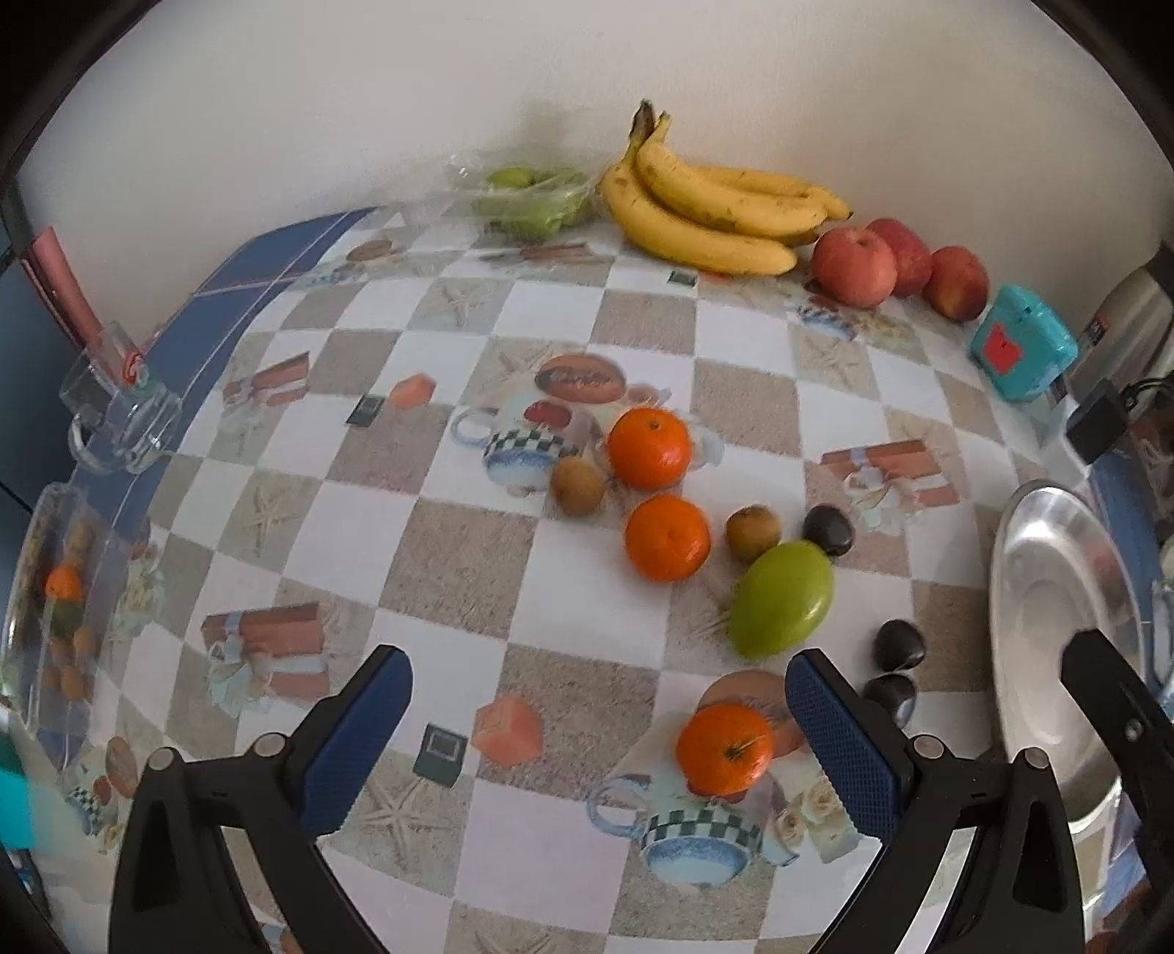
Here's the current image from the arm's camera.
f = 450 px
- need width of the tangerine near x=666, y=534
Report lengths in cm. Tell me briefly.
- About 3.6 cm, judging by the image.
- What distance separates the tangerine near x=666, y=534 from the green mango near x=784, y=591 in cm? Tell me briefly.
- About 5.3 cm.
